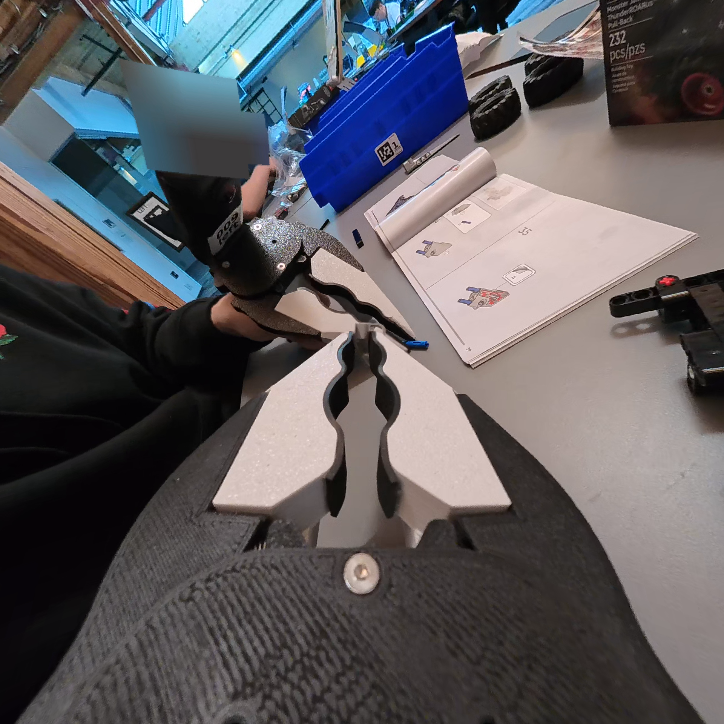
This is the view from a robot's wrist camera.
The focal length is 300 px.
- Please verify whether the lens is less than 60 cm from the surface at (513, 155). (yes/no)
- yes
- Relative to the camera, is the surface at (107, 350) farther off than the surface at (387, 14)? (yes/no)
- no
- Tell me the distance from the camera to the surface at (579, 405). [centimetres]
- 13.9 cm
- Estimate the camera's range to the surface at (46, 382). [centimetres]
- 25.2 cm
